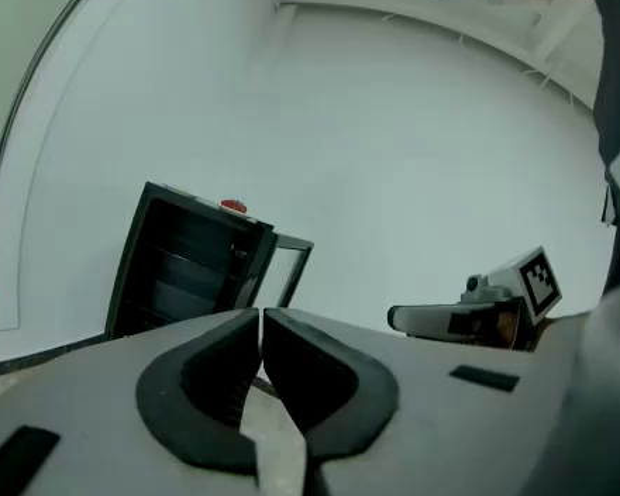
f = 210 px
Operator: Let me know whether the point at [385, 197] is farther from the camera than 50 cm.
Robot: Yes.
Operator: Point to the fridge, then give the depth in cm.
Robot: [185, 259], 74.5 cm
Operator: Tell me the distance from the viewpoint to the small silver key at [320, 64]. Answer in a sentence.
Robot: I don't see a small silver key.
